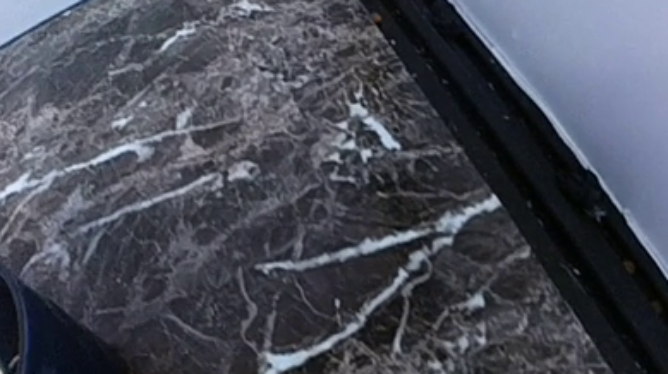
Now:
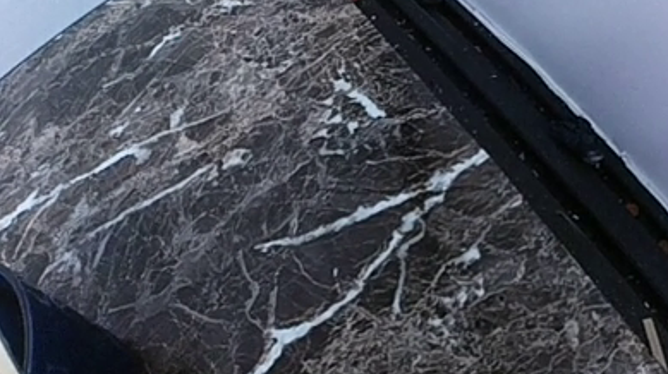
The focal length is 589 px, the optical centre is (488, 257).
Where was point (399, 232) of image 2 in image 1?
[405, 270]
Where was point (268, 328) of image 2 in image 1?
[263, 352]
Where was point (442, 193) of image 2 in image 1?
[451, 235]
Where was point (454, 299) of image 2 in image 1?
[455, 344]
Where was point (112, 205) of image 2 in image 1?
[108, 201]
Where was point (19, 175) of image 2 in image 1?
[12, 154]
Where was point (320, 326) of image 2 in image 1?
[317, 357]
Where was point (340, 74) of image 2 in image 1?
[357, 98]
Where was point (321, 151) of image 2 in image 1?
[332, 176]
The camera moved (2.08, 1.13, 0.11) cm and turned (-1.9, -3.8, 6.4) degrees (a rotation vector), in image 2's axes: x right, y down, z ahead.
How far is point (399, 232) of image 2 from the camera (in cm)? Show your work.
In image 1: (405, 270)
Lens distortion: small
Without the rotation = (405, 270) rotated by (1.9, 3.8, -6.4) degrees = (445, 257)
Shift in x = 445 − 399 = 46 px
Pixels from centre = 445 − 488 = -43 px
Depth = (focal length × move right − pixels from centre × move ahead) / shift = (589 × 2.08 − (-43) × 0.11) / 46 = (1225.12 − (-4.73)) / 46 = 1229.85 / 46 = 26.7 cm
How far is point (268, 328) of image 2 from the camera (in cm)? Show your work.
In image 1: (263, 352)
Lens distortion: too large to triangulate
Depth by eye ≈ 24.6 cm
